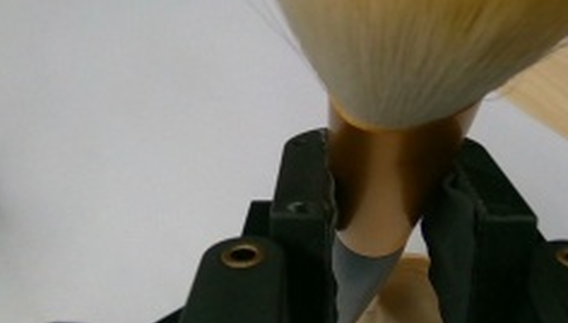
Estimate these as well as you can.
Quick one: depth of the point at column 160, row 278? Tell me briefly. About 34.9 cm from the camera.
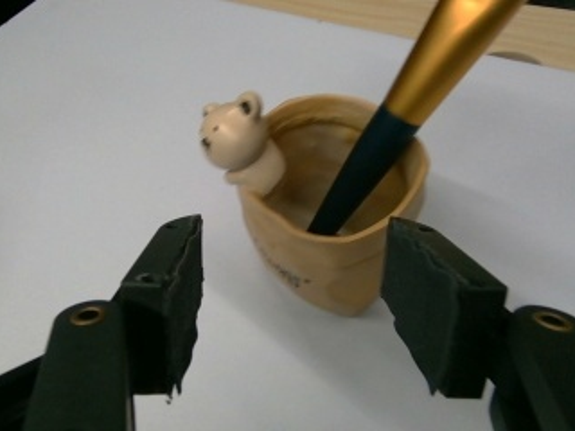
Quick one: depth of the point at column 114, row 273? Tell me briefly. About 23.7 cm from the camera.
